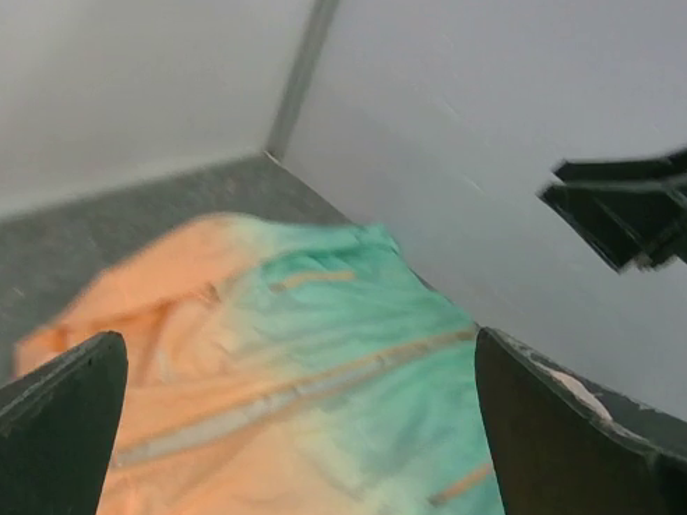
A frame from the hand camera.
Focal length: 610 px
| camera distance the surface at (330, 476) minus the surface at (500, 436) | 512mm |
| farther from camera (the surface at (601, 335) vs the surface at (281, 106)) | the surface at (281, 106) |
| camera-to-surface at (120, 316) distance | 678mm |
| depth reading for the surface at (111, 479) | 543mm |
